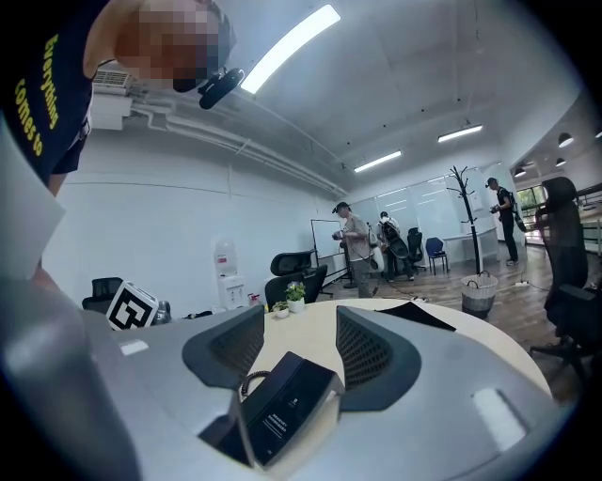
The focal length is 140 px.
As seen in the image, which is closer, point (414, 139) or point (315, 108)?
point (315, 108)

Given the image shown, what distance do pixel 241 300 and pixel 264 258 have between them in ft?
2.81

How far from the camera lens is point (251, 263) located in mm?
2211

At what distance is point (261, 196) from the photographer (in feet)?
8.53

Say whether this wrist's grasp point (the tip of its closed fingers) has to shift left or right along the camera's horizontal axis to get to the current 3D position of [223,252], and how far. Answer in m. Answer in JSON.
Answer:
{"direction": "left", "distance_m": 0.974}

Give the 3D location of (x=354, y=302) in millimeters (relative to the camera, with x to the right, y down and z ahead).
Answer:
(286, 335, 680)

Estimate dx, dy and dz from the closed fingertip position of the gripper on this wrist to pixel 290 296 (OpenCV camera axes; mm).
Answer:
(-39, 238, 570)

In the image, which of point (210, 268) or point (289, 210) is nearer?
point (210, 268)

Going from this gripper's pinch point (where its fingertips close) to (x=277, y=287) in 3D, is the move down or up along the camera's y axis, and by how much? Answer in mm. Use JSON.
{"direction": "down", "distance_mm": 216}

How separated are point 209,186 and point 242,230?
2.859 feet

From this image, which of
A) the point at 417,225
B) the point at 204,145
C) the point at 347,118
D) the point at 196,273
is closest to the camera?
the point at 196,273

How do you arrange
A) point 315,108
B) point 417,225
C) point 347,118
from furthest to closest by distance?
point 417,225 → point 347,118 → point 315,108

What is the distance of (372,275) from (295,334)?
4.00 metres

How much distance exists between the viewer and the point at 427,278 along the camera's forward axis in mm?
2396

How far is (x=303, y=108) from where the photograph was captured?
223.5cm

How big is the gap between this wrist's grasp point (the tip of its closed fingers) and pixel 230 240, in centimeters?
193.0

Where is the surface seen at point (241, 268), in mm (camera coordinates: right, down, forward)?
(-893, 465, 2071)

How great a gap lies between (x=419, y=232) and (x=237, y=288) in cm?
411.7

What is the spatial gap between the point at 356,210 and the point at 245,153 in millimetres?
3806

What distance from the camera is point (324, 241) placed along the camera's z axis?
331.1 centimetres

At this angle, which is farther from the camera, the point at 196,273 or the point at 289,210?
the point at 289,210

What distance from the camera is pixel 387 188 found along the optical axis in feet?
12.74

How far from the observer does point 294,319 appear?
23.52 inches

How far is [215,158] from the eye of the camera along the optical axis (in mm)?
2029

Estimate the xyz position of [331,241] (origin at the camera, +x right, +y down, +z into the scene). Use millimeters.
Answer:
(808, 97, 3519)

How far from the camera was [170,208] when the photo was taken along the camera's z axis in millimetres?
1475

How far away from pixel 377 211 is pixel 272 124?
148.05 inches
